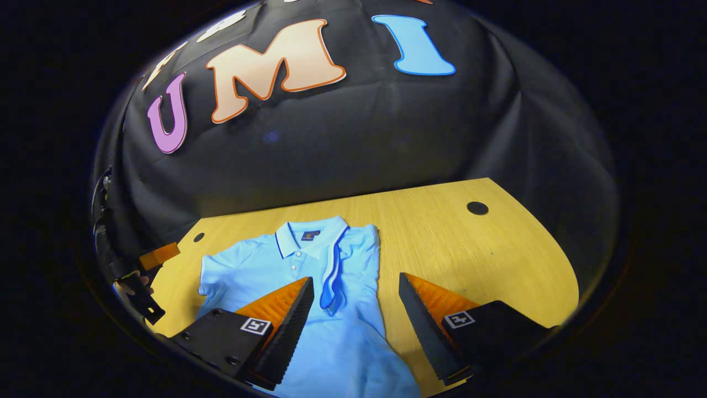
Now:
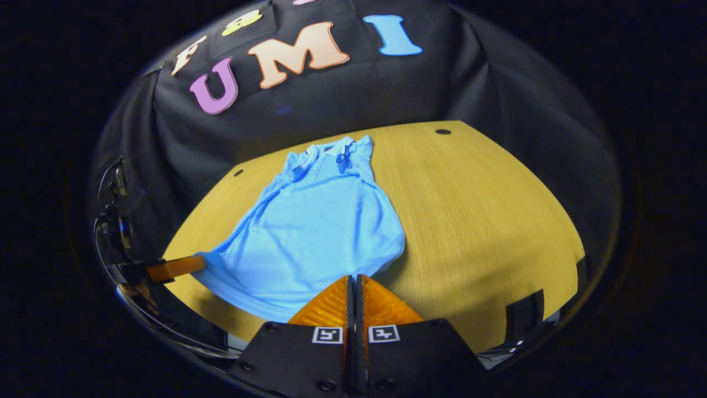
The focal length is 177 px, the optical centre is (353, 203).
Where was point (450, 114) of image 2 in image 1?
[479, 166]
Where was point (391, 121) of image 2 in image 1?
[404, 180]
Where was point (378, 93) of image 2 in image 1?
[389, 136]
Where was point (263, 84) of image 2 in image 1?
[215, 116]
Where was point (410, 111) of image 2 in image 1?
[432, 165]
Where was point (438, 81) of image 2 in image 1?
[473, 120]
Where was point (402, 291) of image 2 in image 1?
out of view
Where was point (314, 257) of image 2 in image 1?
out of view
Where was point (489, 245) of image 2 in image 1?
out of view
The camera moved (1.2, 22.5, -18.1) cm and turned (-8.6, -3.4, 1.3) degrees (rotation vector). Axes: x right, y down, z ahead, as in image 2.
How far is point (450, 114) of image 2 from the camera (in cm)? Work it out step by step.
In image 1: (479, 166)
Lens distortion: too large to triangulate
Estimated depth ≈ 58.4 cm
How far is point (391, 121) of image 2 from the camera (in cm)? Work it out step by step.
In image 1: (404, 180)
Lens distortion: too large to triangulate
Estimated depth ≈ 61.5 cm
